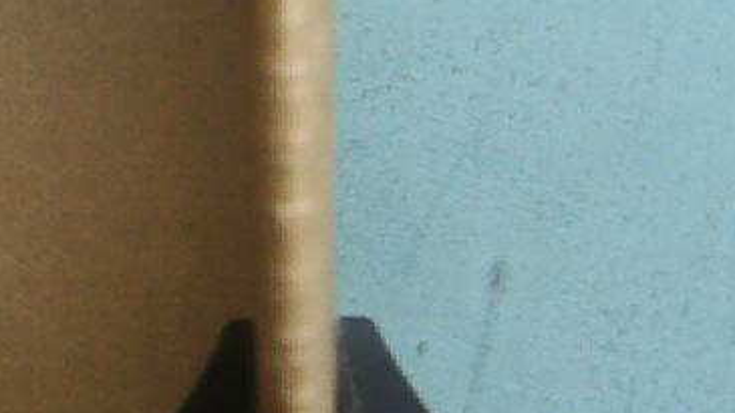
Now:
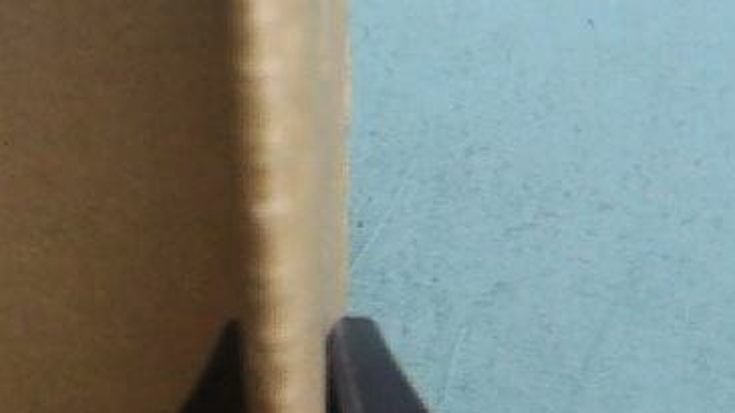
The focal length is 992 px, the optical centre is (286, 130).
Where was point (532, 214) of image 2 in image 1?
[388, 77]
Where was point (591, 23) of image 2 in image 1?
out of view
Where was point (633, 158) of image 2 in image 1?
[487, 24]
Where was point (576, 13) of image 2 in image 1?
out of view
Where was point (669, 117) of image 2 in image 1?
out of view
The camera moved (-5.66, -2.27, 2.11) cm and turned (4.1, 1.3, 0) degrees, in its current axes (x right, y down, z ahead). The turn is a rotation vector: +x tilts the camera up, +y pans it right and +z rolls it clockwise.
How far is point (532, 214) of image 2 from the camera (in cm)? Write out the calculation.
In image 1: (388, 77)
Lens distortion: small
Without the rotation = (388, 77) rotated by (-4.1, -1.3, 0) degrees = (365, 148)
Shift in x = 365 − 532 = -167 px
Pixels from centre = 365 − 286 = 79 px
Depth = (focal length × move right − pixels from centre × move ahead) ÷ shift = (992 × (-5.66) − 79 × 2.11) ÷ (-167) = (-5614.72 − 166.69) ÷ (-167) = -5781.41 ÷ (-167) = 34.6 cm
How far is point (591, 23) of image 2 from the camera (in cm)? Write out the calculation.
In image 1: out of view, so can't triangulate
Estimated depth ≈ 37.1 cm
